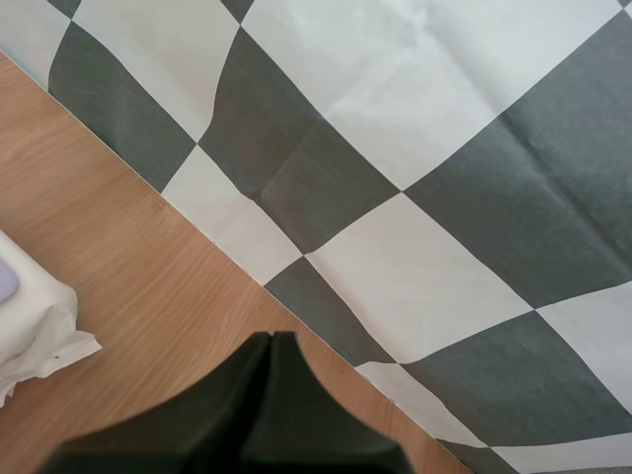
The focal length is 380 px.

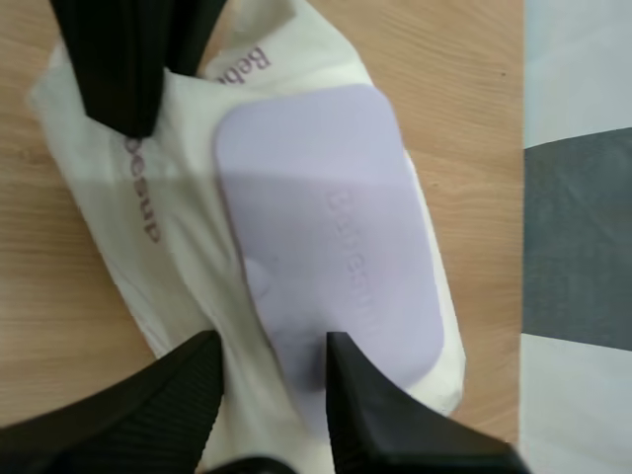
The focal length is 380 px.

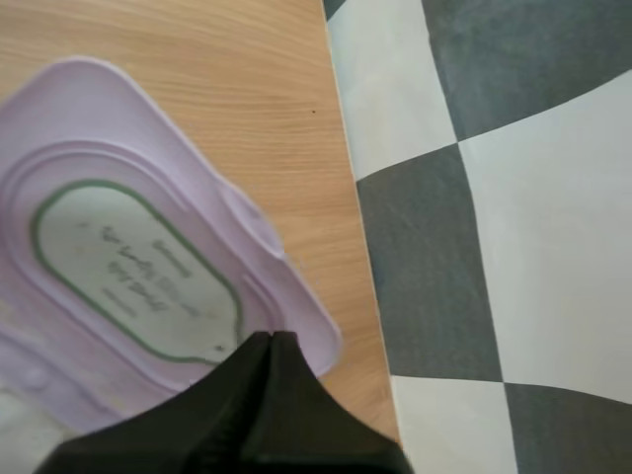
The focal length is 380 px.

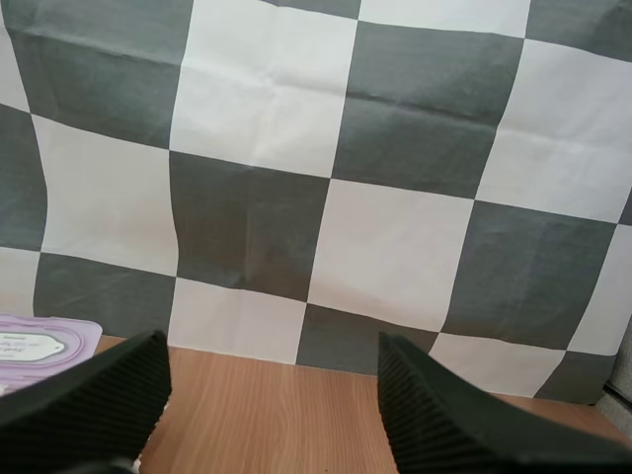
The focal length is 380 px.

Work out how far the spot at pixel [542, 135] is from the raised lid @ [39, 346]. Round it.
The distance separating the spot at pixel [542, 135] and the raised lid @ [39, 346] is roughly 50 cm.
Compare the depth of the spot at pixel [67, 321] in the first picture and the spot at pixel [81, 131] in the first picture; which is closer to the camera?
When the spot at pixel [67, 321] in the first picture and the spot at pixel [81, 131] in the first picture are compared by distance to the camera, the closer is the spot at pixel [67, 321] in the first picture.
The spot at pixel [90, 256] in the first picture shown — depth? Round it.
Along the camera's viewing axis, the spot at pixel [90, 256] in the first picture shown is 35 cm out.
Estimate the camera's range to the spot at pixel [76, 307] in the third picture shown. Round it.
In camera coordinates, the spot at pixel [76, 307] in the third picture shown has a depth of 17 cm.
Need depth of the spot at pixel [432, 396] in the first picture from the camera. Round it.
The spot at pixel [432, 396] in the first picture sits 44 cm from the camera.
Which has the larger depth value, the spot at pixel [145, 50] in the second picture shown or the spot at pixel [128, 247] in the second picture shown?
Between the spot at pixel [145, 50] in the second picture shown and the spot at pixel [128, 247] in the second picture shown, the more distant from the lens is the spot at pixel [128, 247] in the second picture shown.
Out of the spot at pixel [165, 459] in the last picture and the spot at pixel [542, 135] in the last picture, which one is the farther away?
Given the spot at pixel [165, 459] in the last picture and the spot at pixel [542, 135] in the last picture, the farther one from the lens is the spot at pixel [542, 135] in the last picture.
